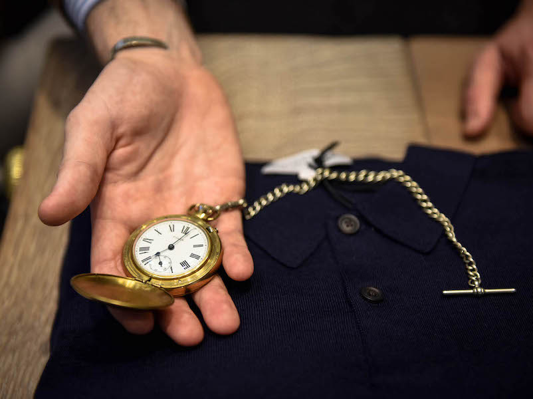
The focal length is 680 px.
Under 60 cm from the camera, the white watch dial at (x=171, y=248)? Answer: Yes
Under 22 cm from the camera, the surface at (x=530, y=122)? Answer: No
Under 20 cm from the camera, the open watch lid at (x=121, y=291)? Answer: No
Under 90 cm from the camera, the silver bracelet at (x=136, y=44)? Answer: Yes
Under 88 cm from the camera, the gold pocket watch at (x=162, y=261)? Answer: Yes
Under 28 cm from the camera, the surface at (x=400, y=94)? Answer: No
